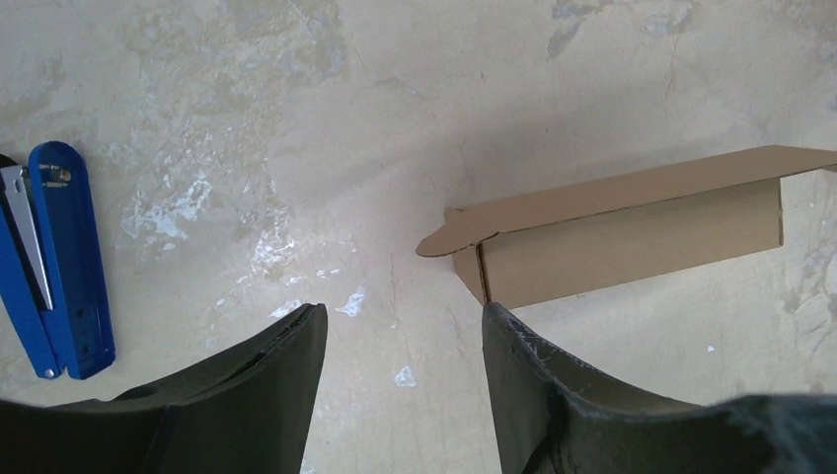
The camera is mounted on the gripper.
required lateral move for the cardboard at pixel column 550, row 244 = right
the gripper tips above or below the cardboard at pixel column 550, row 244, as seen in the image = below
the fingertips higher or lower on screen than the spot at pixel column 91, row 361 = higher
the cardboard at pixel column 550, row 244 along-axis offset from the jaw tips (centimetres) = 7.1
